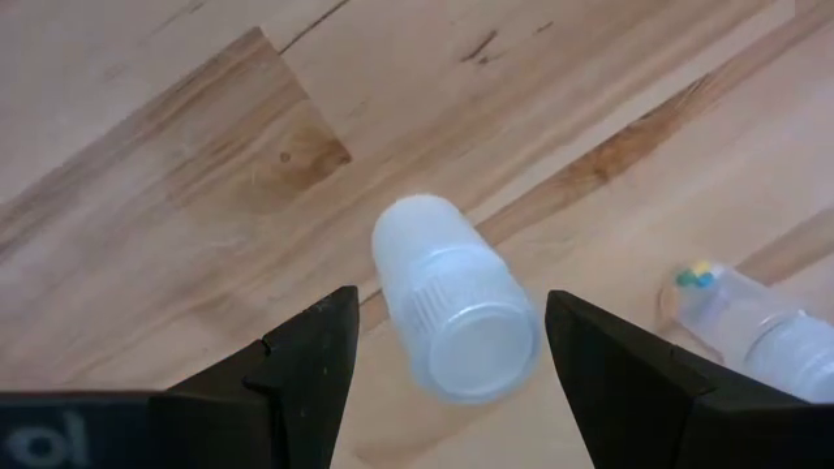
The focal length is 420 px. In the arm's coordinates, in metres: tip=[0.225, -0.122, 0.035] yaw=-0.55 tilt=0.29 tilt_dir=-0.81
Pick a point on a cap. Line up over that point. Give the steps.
Cap: at (461, 312)
Spot straight below the gripper: (459, 311)
Gap right in the image ≈ -0.005 m
Gap up in the image ≈ 0.011 m
Image right, in the arm's axes = (cos(yaw), sin(yaw)) = (cos(-0.55), sin(-0.55)) = (0.853, -0.523)
Image up, in the arm's axes = (-sin(yaw), cos(yaw)) = (0.523, 0.853)
Move = gap right × image right + gap up × image up = -0.005 × (0.853, -0.523) + 0.011 × (0.523, 0.853) = (0.001, 0.012) m
Target = tip + move = (0.225, -0.122) + (0.001, 0.012) = (0.226, -0.110) m
Distance to move = √(0.001² + 0.012²) = 0.012 m
Already lined up (within 0.02 m)? 0.012 < 0.02, so yes
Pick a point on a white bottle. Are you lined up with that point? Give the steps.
White bottle: at (772, 340)
Spot straight below the gripper: (459, 311)
Gap right in the image ≈ 0.119 m
Gap up in the image ≈ -0.033 m
Image right, in the arm's axes = (cos(yaw), sin(yaw)) = (cos(-0.55), sin(-0.55)) = (0.853, -0.523)
Image up, in the arm's axes = (-sin(yaw), cos(yaw)) = (0.523, 0.853)
Move = gap right × image right + gap up × image up = 0.119 × (0.853, -0.523) + (-0.033) × (0.523, 0.853) = (0.084, -0.090) m
Target = tip + move = (0.225, -0.122) + (0.084, -0.090) = (0.309, -0.212) m
Distance to move = √(0.084² + (-0.090)²) = 0.123 m
Lined up (within 0.02 m)? 0.123 ≥ 0.02, so no
